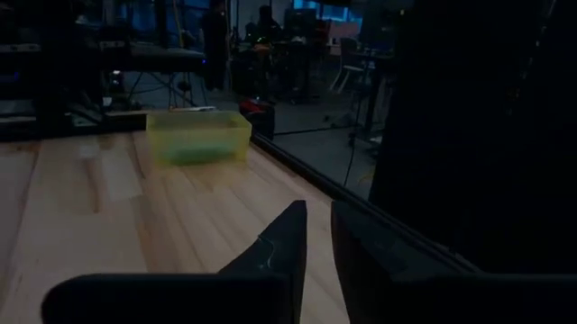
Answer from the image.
the spot at <469, 265> distance from viewpoint	31.9 cm
the spot at <326, 94> z-depth	458.0 cm
nearer item, the spot at <522, 77> vs the spot at <356, 66>	The spot at <522, 77>
distance camera to the spot at <324, 212>	42.3 cm
